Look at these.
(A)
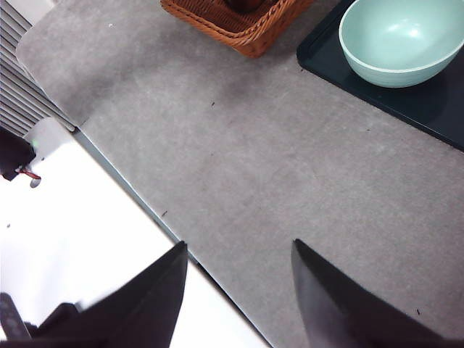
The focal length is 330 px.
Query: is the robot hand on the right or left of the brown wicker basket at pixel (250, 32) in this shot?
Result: left
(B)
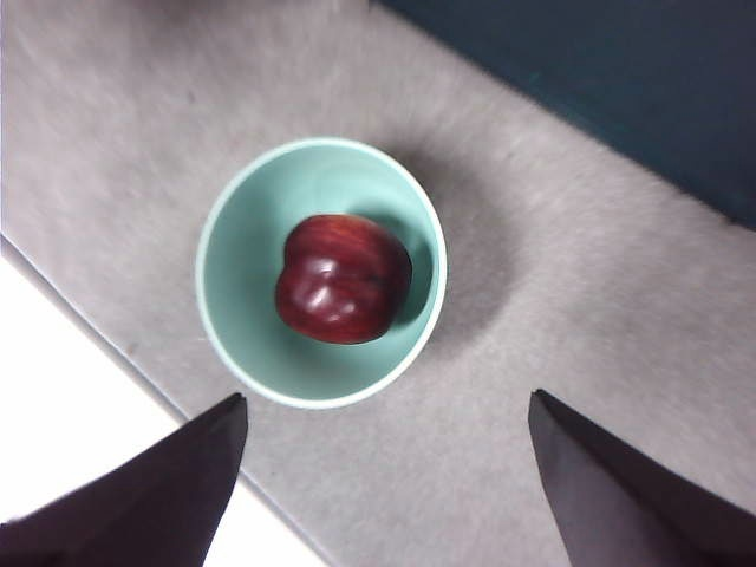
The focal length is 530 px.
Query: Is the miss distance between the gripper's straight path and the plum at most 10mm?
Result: no
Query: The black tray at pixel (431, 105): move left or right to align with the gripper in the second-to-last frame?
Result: left
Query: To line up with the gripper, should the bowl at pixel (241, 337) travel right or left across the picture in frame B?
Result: right
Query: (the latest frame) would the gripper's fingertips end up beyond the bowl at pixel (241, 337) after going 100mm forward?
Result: no
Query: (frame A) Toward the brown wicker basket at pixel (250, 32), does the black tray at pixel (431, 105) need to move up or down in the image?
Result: up
